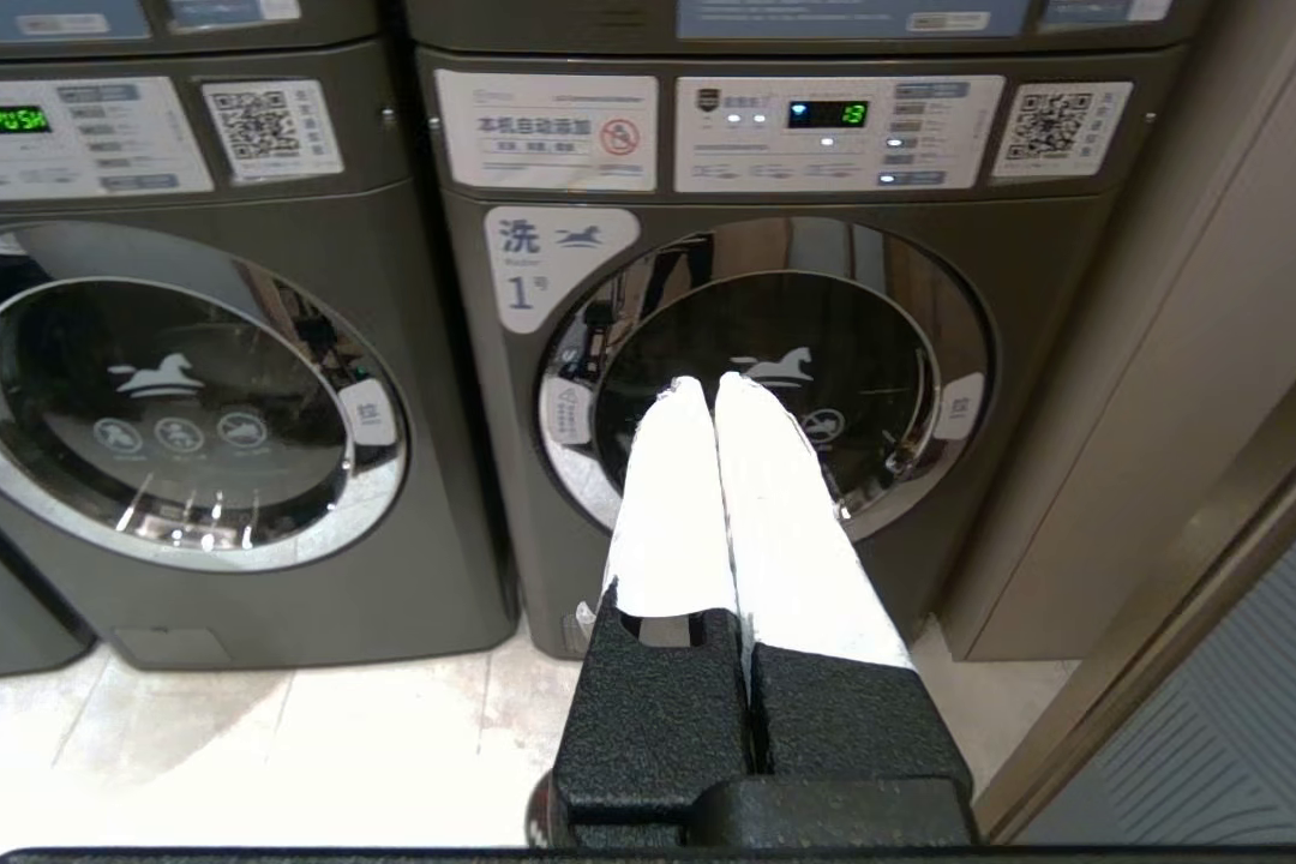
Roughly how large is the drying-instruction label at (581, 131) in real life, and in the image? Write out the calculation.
Physical span ≈ 19.0 cm
Endpoints: (444, 128), (656, 134)
Span in pixels = sqrt((656 - 444)^2 + (134 - 128)^2) = 212 px
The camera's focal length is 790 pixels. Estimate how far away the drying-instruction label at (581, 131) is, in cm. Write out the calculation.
Depth = focal length * physical span / span in pixels = 790 * 19.0 / 212 = 70.8 cm
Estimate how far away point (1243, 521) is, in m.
0.52
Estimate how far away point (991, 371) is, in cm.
91.8
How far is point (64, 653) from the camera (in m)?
1.31
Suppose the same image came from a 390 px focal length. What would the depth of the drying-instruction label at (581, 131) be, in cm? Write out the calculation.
Depth = focal length * physical span / span in pixels = 390 * 19.0 / 212 = 35.0 cm
